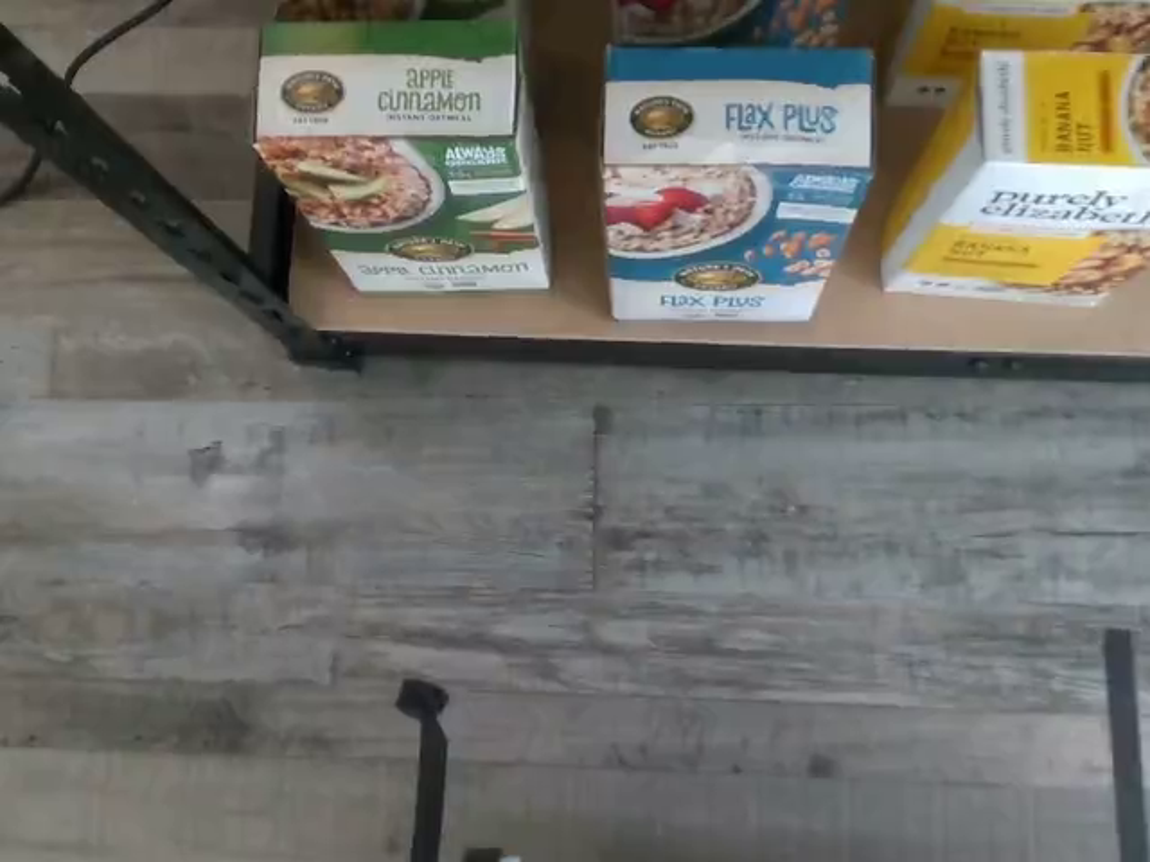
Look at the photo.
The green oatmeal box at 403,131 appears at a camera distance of 51 cm.
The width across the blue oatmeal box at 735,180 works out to 12 cm.
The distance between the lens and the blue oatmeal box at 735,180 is 51 cm.
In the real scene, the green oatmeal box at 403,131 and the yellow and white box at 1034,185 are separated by 30 cm, point to point.
